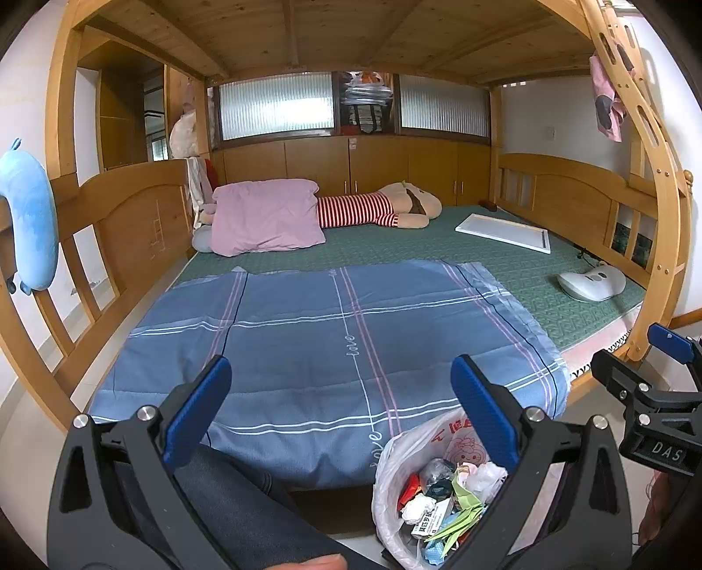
What's the camera depth reading for the surface at (x=464, y=82) (cm)? No need to be exact.
around 129 cm
what is distance of the surface at (x=532, y=282) to the camera
In cm, please. No need to be exact.
around 75 cm
the surface at (x=125, y=283) further than 29 cm from cam
yep
is the surface at (x=151, y=118) closer than 550 cm to the camera
yep
Need to know if the surface at (x=312, y=69) is further from the camera than the surface at (x=216, y=326).
yep
How much distance separates the camera from the surface at (x=166, y=212) (cm)? No need to be exact.
around 93 cm
Length of the straight line joining the surface at (x=312, y=69) and the surface at (x=464, y=82) (cm)? No need to be exact.
around 101 cm
I want to know how far the surface at (x=125, y=283) is from the surface at (x=151, y=118). In cm, please. No need to be exact.
around 330 cm
